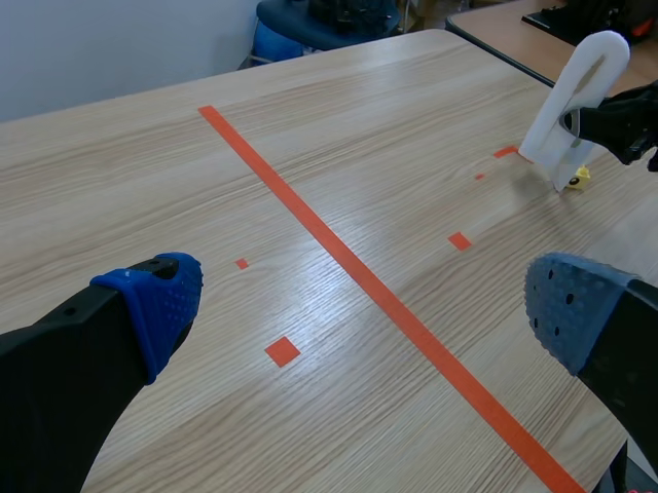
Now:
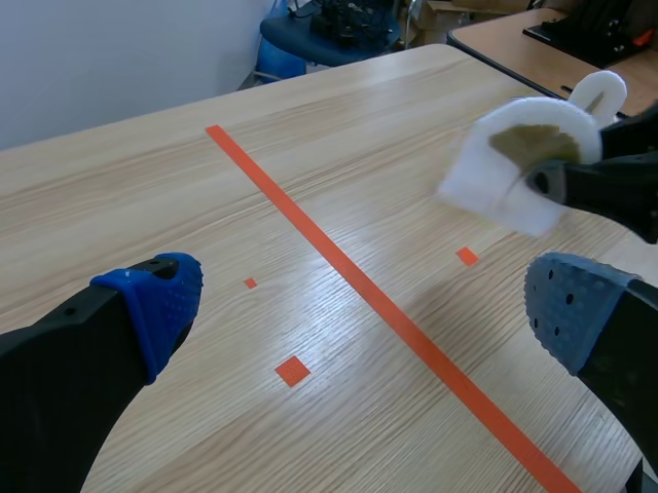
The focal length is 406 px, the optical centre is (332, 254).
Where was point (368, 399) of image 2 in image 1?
[358, 380]
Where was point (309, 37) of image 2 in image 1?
[307, 21]
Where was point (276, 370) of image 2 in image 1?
[265, 350]
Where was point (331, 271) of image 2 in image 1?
[323, 253]
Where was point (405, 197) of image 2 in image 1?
[399, 182]
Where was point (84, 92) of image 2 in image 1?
[76, 72]
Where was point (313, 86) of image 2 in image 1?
[308, 69]
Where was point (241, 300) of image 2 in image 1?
[232, 280]
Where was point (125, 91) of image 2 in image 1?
[118, 72]
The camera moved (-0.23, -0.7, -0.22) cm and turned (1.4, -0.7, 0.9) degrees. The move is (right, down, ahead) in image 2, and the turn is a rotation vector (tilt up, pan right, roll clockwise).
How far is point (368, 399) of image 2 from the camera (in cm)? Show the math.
Match in image 1: (358, 380)
Lens distortion: small
Without the rotation = (358, 380) rotated by (-1.4, 0.7, -0.9) degrees = (365, 391)
Disparity in y = 391 - 399 = -8 px, too small to triangulate
Depth by eye: about 30.4 cm
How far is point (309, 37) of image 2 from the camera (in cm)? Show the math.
Match in image 1: (307, 21)
Lens distortion: small
Without the rotation = (307, 21) rotated by (-1.4, 0.7, -0.9) degrees = (309, 35)
Disparity in y = 35 - 37 = -2 px, too small to triangulate
Depth by eye: about 146.2 cm
